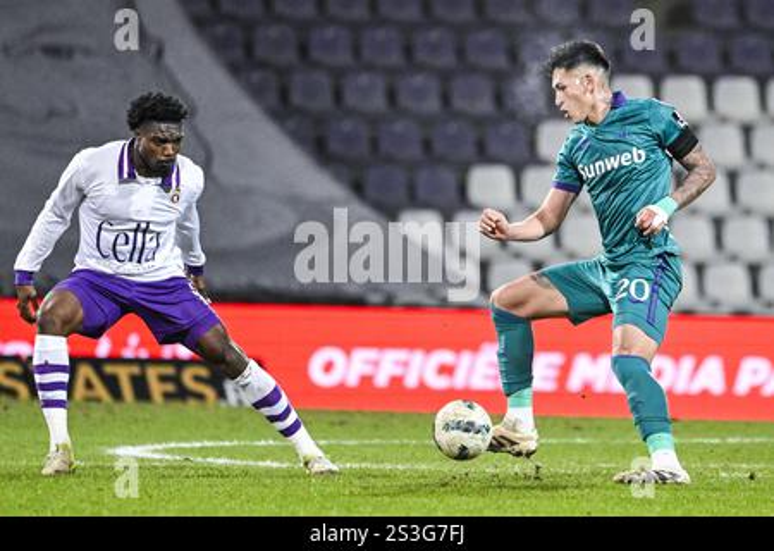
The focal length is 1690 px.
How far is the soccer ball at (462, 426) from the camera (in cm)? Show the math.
Edges: (462, 399), (462, 460)
Actual size ≈ 29.1 cm
Size in pixels = 460 - 399 = 61 px
Depth = focal length * actual size / size in pixels = 1690 * 29.1 / 61 = 806.2 cm
